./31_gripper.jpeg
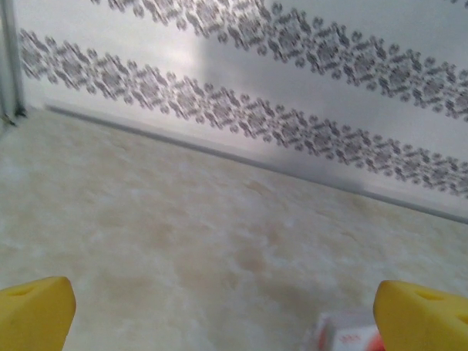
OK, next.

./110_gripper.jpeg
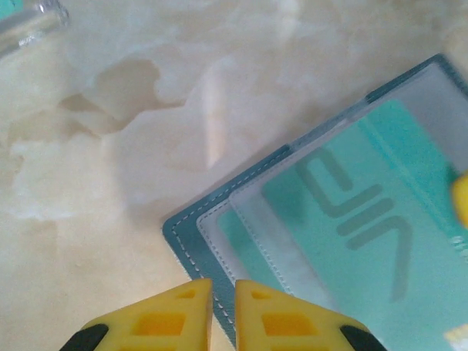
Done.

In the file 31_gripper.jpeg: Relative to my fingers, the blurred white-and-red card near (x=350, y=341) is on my right.
